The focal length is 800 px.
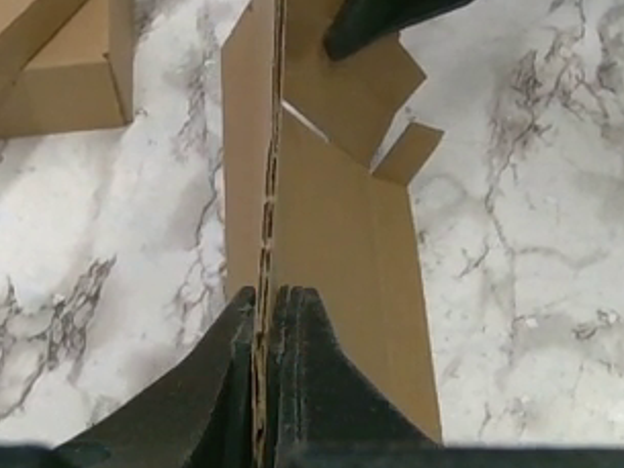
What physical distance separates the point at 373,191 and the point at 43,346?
0.635 feet

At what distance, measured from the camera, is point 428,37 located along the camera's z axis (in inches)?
21.25

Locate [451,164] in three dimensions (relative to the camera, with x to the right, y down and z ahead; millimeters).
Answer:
(85, -43, 489)

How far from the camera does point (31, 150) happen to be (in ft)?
1.59

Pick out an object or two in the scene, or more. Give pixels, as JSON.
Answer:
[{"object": "panel", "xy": [269, 13]}]

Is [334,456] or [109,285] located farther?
[109,285]

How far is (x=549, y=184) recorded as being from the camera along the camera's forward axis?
1.589ft

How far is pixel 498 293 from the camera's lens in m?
0.45

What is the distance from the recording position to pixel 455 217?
18.52 inches

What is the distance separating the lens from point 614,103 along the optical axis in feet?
1.70

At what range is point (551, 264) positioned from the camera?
0.46m

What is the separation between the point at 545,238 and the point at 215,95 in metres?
0.22

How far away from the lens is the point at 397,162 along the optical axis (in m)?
0.45

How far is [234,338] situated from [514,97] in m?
0.44

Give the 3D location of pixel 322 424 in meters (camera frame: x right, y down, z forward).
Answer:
(0.001, 0.020, 0.084)

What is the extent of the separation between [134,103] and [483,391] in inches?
10.78

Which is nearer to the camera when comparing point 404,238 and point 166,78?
point 404,238

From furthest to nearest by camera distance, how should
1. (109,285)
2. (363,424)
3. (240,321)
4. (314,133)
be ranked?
(109,285), (314,133), (240,321), (363,424)
